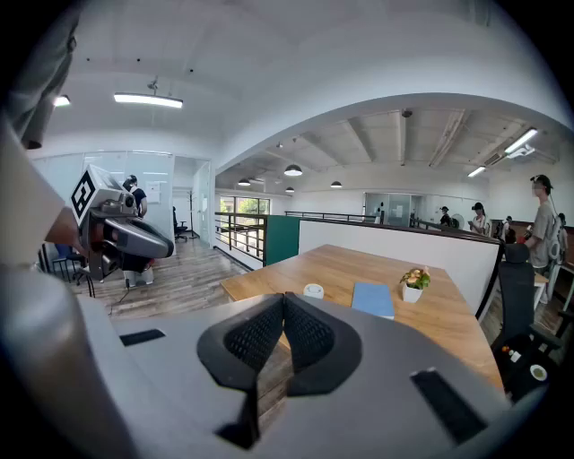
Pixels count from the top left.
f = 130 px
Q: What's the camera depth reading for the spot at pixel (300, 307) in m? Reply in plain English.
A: I'd estimate 0.08 meters.
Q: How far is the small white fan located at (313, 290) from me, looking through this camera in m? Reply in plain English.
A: About 0.46 meters from the camera.
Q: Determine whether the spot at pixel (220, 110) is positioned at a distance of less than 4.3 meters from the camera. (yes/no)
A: yes
